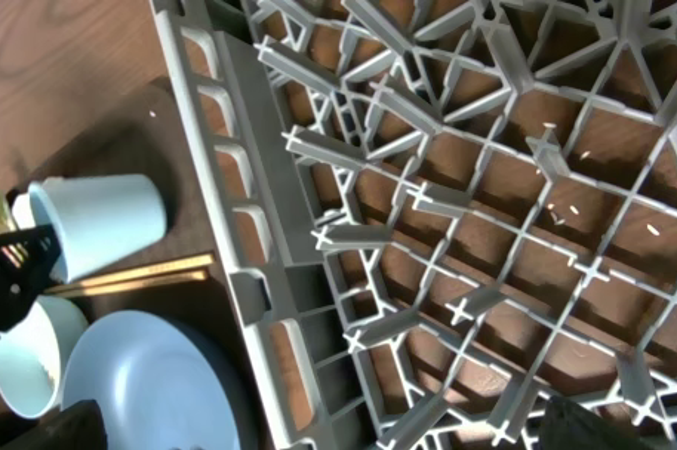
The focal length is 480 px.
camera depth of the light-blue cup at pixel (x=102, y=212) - 361 millimeters
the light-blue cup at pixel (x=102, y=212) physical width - 83 millimeters
